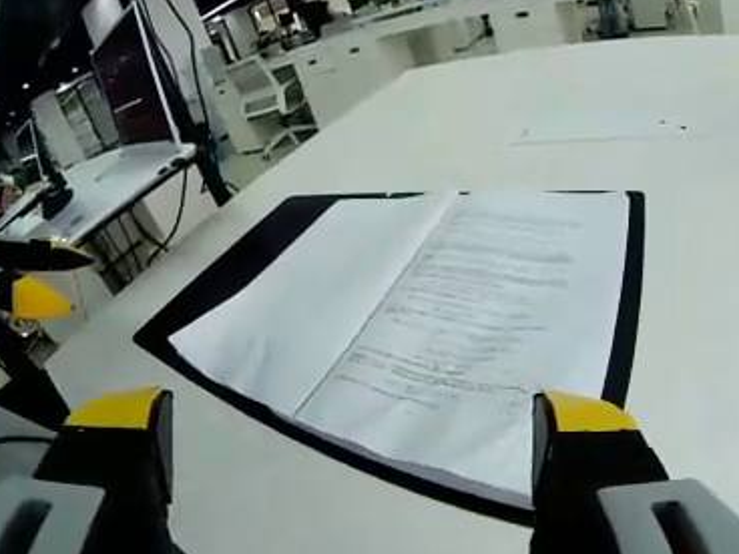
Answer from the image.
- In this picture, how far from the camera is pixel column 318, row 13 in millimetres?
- 4250 millimetres
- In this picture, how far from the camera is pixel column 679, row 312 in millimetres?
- 239 millimetres
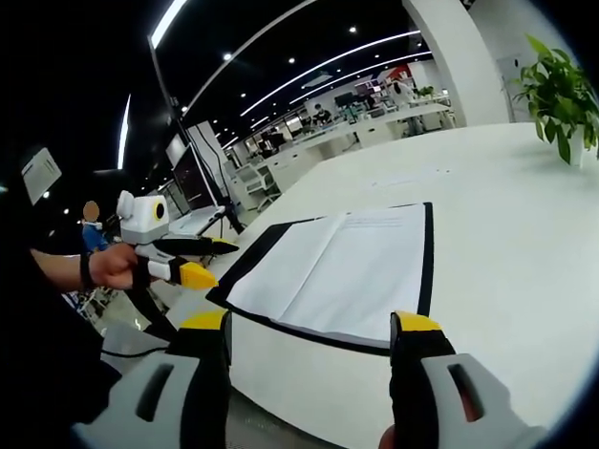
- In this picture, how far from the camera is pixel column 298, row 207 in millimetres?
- 694 millimetres
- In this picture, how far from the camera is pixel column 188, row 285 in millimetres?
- 205 millimetres
